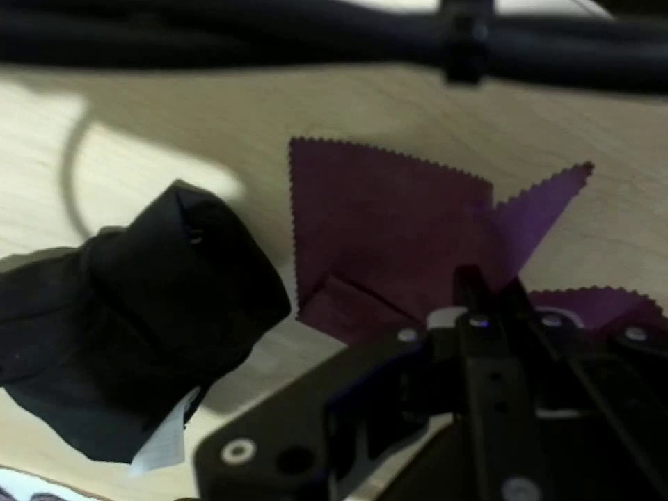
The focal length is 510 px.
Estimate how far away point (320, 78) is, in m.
0.195
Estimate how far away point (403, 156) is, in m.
0.209
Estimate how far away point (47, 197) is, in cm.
22.1
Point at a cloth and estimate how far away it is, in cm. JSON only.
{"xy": [112, 325], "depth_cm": 20.4}
